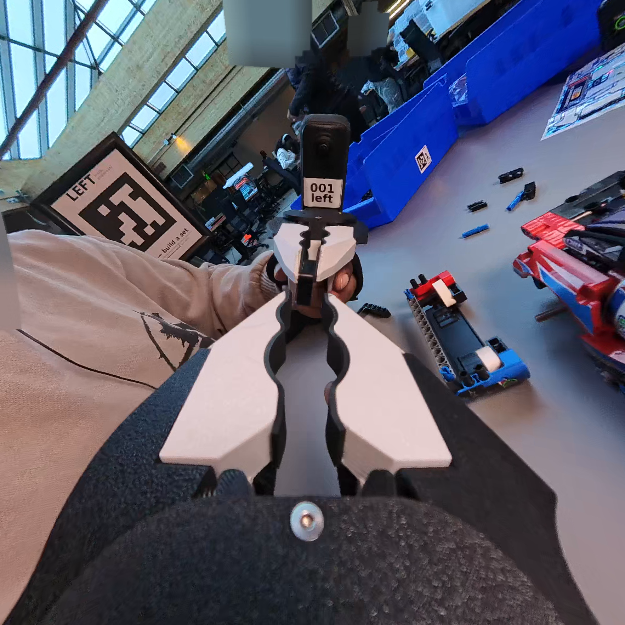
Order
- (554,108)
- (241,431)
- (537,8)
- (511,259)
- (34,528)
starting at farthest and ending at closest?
(537,8), (554,108), (511,259), (34,528), (241,431)

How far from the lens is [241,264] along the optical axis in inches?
182.07

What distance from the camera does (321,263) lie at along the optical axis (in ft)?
0.600

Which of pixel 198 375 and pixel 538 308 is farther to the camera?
pixel 538 308

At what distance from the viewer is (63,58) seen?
13.487 feet

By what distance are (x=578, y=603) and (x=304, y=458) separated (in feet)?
0.658

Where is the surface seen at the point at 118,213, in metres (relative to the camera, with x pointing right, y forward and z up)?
(-0.479, 0.706, 0.243)

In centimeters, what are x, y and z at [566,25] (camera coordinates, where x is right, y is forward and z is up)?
(37.2, 43.7, 42.0)

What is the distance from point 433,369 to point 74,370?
290mm

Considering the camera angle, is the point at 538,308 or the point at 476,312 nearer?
the point at 538,308

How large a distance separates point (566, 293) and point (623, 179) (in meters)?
0.067

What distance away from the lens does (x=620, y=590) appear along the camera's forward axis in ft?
0.315

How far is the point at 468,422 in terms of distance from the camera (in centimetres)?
7.1

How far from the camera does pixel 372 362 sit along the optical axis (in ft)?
0.295

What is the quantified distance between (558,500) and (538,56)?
2.056 feet

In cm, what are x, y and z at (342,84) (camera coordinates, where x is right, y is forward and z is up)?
(17.1, 166.5, 128.7)

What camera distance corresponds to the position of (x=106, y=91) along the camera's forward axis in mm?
4450

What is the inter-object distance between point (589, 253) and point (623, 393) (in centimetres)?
6.8

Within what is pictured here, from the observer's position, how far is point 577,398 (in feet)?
0.471

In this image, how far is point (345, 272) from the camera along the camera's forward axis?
0.225 metres

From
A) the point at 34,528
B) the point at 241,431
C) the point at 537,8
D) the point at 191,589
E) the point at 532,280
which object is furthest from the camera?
the point at 537,8

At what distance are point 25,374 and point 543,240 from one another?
36.2cm

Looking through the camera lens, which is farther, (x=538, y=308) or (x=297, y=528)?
(x=538, y=308)
